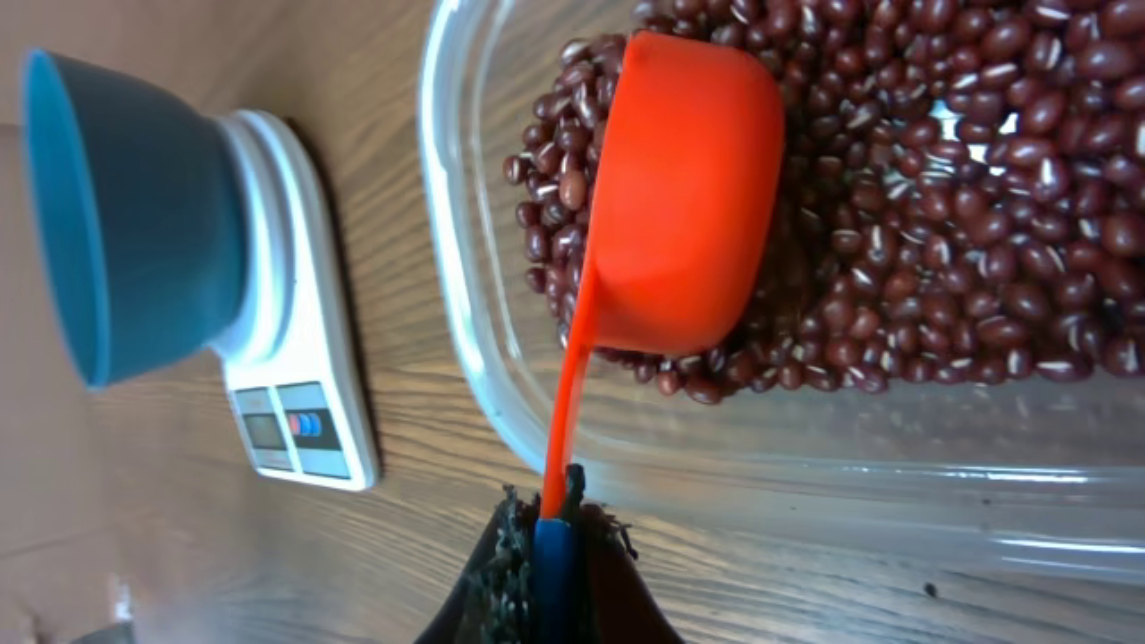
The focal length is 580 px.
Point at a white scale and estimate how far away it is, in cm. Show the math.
Position in the image: (283, 347)
Edge pixels: (238, 111), (310, 484)
Apparent size = sqrt((310 - 238)^2 + (484 - 111)^2) = 380 px
Real size ≈ 21.3 cm
Depth = focal length * real size / apparent size = 580 * 21.3 / 380 = 32.5 cm
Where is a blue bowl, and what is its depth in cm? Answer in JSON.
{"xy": [136, 203], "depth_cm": 24.5}
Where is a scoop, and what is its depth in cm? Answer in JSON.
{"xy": [693, 136], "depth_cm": 9.2}
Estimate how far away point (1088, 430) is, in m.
0.117
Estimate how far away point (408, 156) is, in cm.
26.1
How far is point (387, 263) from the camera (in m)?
0.283
